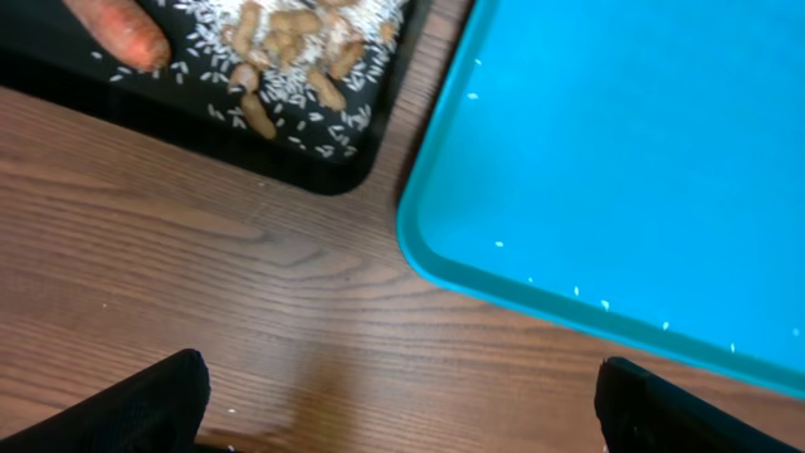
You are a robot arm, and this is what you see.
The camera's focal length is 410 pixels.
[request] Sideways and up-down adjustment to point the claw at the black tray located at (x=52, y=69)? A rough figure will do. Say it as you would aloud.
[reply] Left: eight inches; up: two inches
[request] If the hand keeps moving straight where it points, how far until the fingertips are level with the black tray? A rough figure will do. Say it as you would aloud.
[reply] Seven inches
